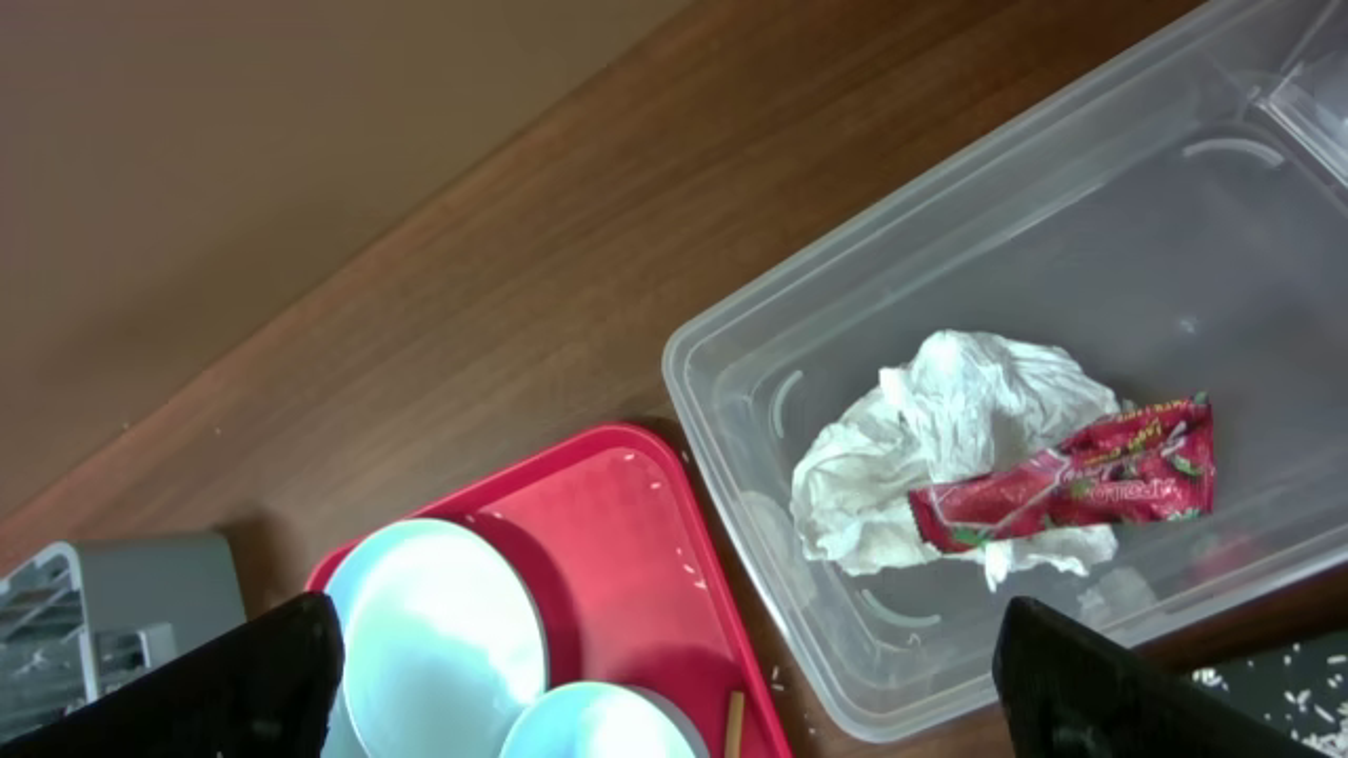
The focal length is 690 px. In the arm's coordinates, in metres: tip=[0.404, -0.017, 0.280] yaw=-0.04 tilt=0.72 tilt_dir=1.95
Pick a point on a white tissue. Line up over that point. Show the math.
White tissue: at (990, 396)
Going straight down, the gripper lands at: (851, 557)
Offset right in the picture ~ 0.070 m
Offset up in the picture ~ 0.074 m
Picture right, in the arm's axes = (cos(yaw), sin(yaw)) = (cos(-0.04), sin(-0.04)) = (0.999, -0.040)
Picture up, in the arm's axes = (-sin(yaw), cos(yaw)) = (0.040, 0.999)
Move = offset right * picture right + offset up * picture up = 0.070 * (0.999, -0.040) + 0.074 * (0.040, 0.999) = (0.073, 0.071) m
New position = tip + move = (0.404, -0.017) + (0.073, 0.071) = (0.477, 0.054) m
Length of the move = sqrt(0.073**2 + 0.071**2) = 0.102 m
Lined up to begin with (within 0.02 m)? 0.102 >= 0.02, so no
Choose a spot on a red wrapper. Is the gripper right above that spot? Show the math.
Red wrapper: at (1130, 470)
Going straight down, the gripper lands at: (851, 557)
Offset right in the picture ~ 0.123 m
Offset up in the picture ~ 0.038 m
Picture right, in the arm's axes = (cos(yaw), sin(yaw)) = (cos(-0.04), sin(-0.04)) = (0.999, -0.040)
Picture up, in the arm's axes = (-sin(yaw), cos(yaw)) = (0.040, 0.999)
Move = offset right * picture right + offset up * picture up = 0.123 * (0.999, -0.040) + 0.038 * (0.040, 0.999) = (0.124, 0.033) m
New position = tip + move = (0.404, -0.017) + (0.124, 0.033) = (0.528, 0.016) m
Length of the move = sqrt(0.124**2 + 0.033**2) = 0.128 m
Lined up (within 0.02 m)? 0.128 >= 0.02, so no
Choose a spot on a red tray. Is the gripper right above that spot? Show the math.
Red tray: at (586, 516)
Going straight down, the gripper lands at: (851, 557)
Offset right in the picture ~ -0.157 m
Offset up in the picture ~ 0.021 m
Picture right, in the arm's axes = (cos(yaw), sin(yaw)) = (cos(-0.04), sin(-0.04)) = (0.999, -0.040)
Picture up, in the arm's axes = (-sin(yaw), cos(yaw)) = (0.040, 0.999)
Move = offset right * picture right + offset up * picture up = -0.157 * (0.999, -0.040) + 0.021 * (0.040, 0.999) = (-0.156, 0.027) m
New position = tip + move = (0.404, -0.017) + (-0.156, 0.027) = (0.248, 0.010) m
Length of the move = sqrt((-0.156)**2 + 0.027**2) = 0.158 m
Lined up (within 0.02 m)? 0.158 >= 0.02, so no
